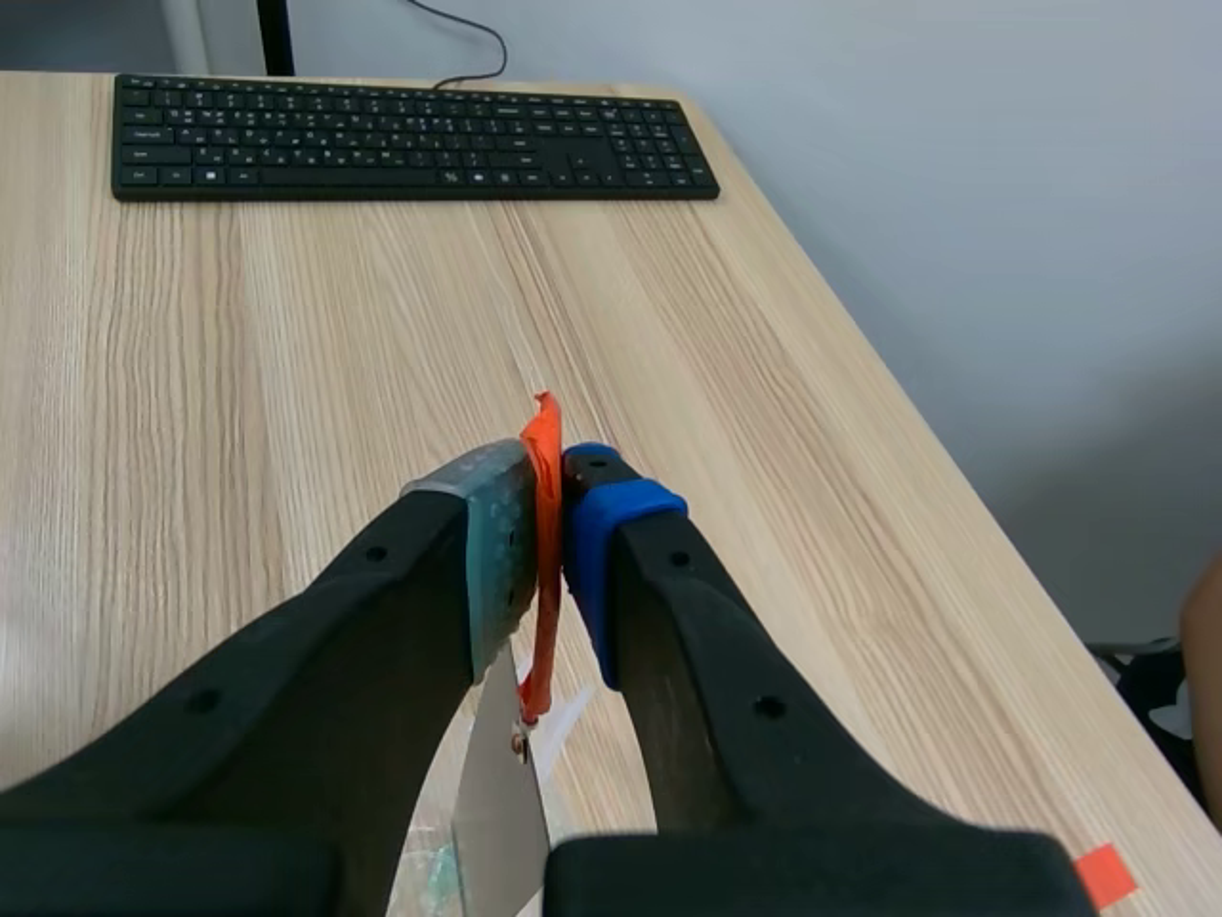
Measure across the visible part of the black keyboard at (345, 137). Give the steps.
Real size ≈ 40.7 cm
Endpoints: (113, 137), (694, 137)
Size in pixels = 694 - 113 = 581 px
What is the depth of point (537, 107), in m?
0.58
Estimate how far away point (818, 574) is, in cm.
40.2
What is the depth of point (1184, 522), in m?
0.79
